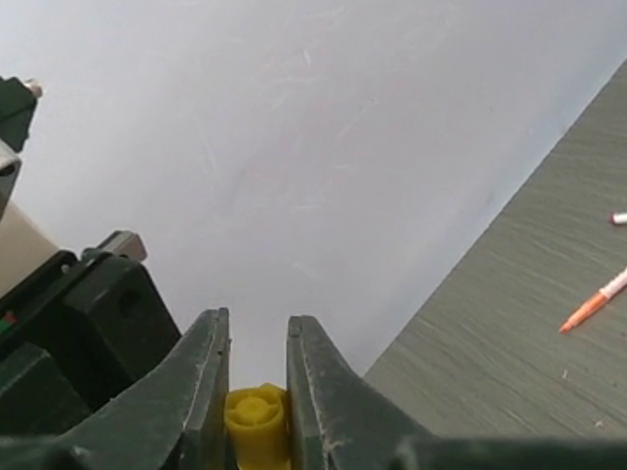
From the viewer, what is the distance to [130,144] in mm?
674

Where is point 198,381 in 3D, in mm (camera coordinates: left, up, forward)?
(17, -22, 101)

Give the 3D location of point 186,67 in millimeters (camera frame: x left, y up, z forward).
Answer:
(127, 166, 677)

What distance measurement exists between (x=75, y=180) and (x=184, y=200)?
11.0cm

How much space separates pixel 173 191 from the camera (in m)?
0.700

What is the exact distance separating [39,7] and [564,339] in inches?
21.14

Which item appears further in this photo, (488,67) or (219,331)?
(488,67)

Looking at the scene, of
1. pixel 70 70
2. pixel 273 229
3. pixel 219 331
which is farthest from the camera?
pixel 273 229

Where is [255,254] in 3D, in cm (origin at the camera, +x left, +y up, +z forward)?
(6.4, -2.1, 74.6)

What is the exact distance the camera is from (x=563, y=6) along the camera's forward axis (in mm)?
811

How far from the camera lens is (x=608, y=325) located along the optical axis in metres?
0.511

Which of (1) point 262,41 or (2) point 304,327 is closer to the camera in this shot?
(2) point 304,327

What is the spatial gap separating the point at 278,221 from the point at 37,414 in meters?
0.592

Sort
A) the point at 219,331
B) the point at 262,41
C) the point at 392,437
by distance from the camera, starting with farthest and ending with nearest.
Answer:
1. the point at 262,41
2. the point at 219,331
3. the point at 392,437

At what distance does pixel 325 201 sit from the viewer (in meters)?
0.761

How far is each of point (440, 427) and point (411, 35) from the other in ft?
1.364

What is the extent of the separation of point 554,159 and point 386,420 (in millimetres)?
640

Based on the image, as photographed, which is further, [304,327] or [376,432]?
[304,327]

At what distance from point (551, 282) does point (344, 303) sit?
0.273 meters

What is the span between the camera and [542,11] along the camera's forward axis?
80.3 centimetres

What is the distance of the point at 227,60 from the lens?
691mm

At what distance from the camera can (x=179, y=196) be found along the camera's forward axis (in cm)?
70.4

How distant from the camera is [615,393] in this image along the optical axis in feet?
1.553
